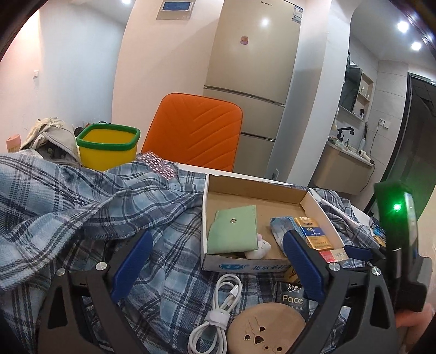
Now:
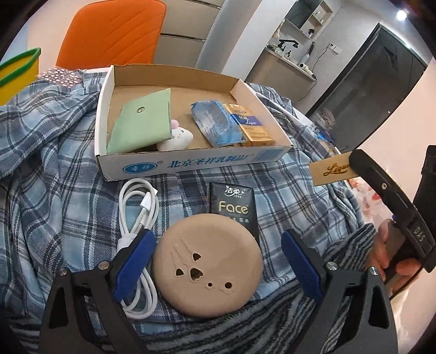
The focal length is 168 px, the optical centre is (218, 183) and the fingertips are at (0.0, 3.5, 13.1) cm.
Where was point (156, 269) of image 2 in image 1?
[230, 333]
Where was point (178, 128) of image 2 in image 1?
[261, 240]
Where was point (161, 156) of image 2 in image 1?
[249, 262]
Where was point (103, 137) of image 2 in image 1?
[205, 238]
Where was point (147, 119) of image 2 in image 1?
[238, 230]
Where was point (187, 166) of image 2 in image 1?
[264, 269]
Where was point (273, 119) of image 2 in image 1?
[333, 228]
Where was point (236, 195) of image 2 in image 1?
[295, 290]
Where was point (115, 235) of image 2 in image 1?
[205, 308]
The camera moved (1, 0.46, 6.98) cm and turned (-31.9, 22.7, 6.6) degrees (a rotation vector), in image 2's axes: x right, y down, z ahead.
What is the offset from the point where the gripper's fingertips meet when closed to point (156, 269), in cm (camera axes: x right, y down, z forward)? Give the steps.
Match in image 1: (230, 333)
Lens distortion: too large to triangulate
Depth ≈ 10.0 cm
Right of the camera ≈ -4.3 cm
Down from the camera ≈ 6.0 cm
Offset = (right, down, depth) - fingertips = (-4.3, 6.0, 10.0) - (0.0, 3.5, 13.1) = (-4.3, 2.5, -3.1) cm
Between the fingers? maybe
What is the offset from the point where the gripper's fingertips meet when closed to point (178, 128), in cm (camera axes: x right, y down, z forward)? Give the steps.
Match in image 1: (261, 240)
Lens distortion: too large to triangulate
Depth ≈ 16.9 cm
Right of the camera ≈ -4.2 cm
Down from the camera ≈ -5.9 cm
Offset = (right, down, depth) - fingertips = (-4.2, -5.9, 16.9) - (0.0, 3.5, 13.1) = (-4.2, -9.4, 3.8) cm
Between the fingers? no
